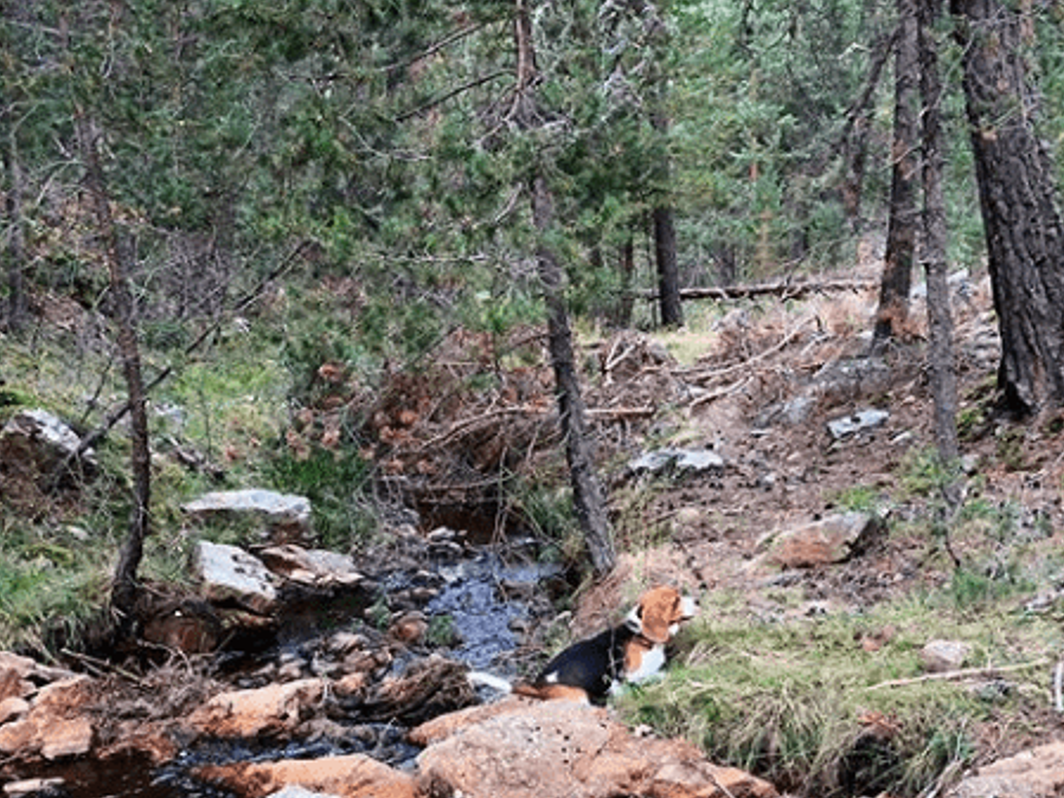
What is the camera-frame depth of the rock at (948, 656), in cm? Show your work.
Edge pixels: (919, 656), (970, 656)
Real size across the line of sight ~ 24.0 cm
Size in the image = 970 - 919 = 51 px
Focal length ~ 1110 px
Distance from the camera = focal length * real size / size in the image = 1110 * 24.0 / 51 = 522.4 cm
